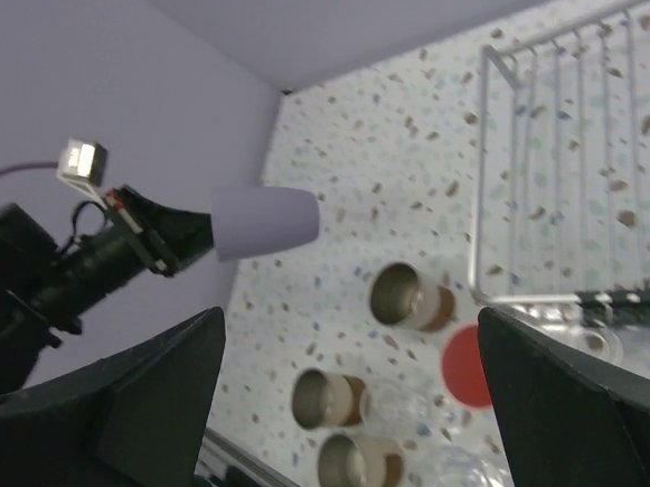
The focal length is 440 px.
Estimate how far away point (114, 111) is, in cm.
75.8
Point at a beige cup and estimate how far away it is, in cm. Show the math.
Location: (361, 466)
Edge pixels: (318, 469), (404, 469)
Size in pixels = 404 − 318 = 86 px
Actual size ≈ 10.4 cm
Depth = focal length × actual size ÷ size in pixels = 440 × 10.4 ÷ 86 = 53.2 cm
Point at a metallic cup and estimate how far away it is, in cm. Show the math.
Location: (408, 287)
Edge pixels: (374, 283), (448, 320)
Size in pixels = √((448 − 374)² + (320 − 283)²) = 83 px
Actual size ≈ 10.0 cm
Depth = focal length × actual size ÷ size in pixels = 440 × 10.0 ÷ 83 = 53.0 cm
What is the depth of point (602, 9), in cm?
48.9
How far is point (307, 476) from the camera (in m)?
0.64
